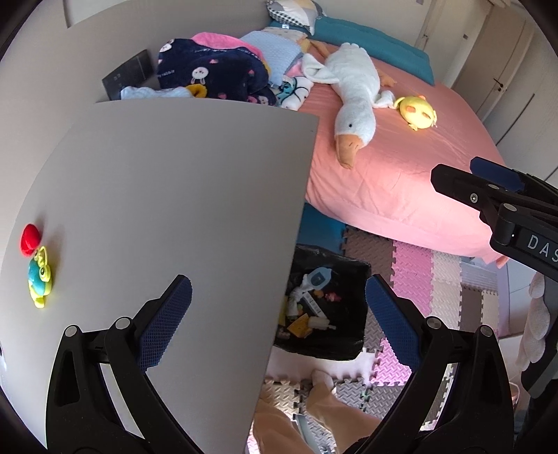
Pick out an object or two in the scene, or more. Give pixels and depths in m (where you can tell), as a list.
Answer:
- green-yellow toy [37,276]
- bin [324,346]: 0.684 m

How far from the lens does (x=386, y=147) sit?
68.6cm

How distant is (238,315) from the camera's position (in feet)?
0.534

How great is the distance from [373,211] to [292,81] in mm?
616

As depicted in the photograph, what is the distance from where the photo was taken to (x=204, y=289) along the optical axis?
0.554 ft

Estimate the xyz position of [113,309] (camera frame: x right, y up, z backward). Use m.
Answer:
(-0.157, -0.083, -0.146)

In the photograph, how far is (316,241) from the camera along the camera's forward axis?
1.016m

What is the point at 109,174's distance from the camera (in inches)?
8.27

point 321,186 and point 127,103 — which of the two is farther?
point 321,186

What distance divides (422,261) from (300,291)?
28.67 inches

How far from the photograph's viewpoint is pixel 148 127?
250 mm

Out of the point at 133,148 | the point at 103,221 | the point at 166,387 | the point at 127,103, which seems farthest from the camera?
the point at 127,103

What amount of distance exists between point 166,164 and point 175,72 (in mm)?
373

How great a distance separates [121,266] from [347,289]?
0.838 m

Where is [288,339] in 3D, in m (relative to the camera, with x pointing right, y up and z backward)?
(0.032, -0.464, -0.760)

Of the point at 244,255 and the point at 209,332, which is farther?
the point at 244,255

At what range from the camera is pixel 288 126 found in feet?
0.869

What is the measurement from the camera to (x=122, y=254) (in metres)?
0.171
